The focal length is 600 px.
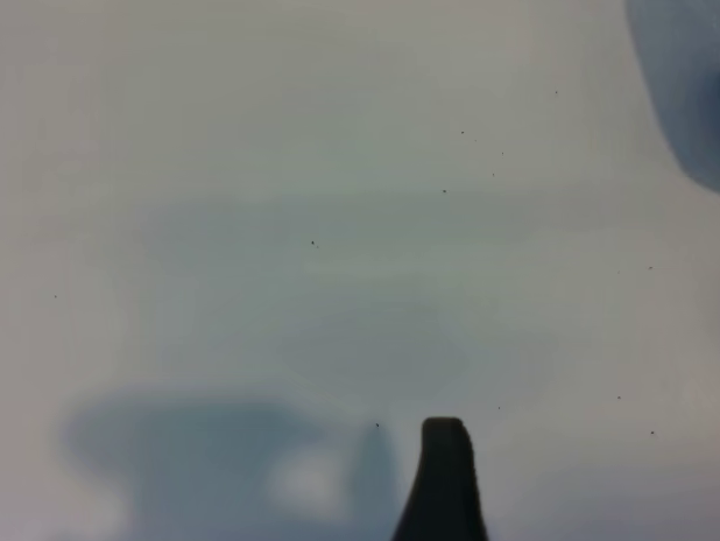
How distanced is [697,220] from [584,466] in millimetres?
162

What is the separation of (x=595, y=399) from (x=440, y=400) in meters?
0.077

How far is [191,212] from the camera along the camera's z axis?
0.354 meters

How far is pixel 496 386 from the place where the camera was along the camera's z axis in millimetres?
305

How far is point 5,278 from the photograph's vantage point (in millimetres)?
337

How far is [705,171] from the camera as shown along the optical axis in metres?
0.363

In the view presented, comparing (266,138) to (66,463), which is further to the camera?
(266,138)

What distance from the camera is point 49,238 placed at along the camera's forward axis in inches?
13.67

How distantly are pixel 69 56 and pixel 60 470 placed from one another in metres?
0.273

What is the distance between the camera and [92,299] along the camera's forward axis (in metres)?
0.330

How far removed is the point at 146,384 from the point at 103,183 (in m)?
0.131

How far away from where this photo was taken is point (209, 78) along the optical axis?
400 millimetres

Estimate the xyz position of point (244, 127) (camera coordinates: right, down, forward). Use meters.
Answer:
(-0.074, -0.091, 0.381)

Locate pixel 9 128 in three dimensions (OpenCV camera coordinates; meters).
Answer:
(-0.221, -0.090, 0.383)

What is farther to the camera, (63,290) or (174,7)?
(174,7)

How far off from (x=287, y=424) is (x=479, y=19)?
0.308 metres

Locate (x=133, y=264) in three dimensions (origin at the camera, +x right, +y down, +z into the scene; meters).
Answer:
(-0.127, -0.004, 0.339)

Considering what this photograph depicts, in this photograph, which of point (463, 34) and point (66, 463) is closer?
point (66, 463)

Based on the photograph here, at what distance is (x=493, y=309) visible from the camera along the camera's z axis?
32.4 centimetres

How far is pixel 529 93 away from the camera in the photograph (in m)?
0.392

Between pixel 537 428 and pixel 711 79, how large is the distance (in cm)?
26.9
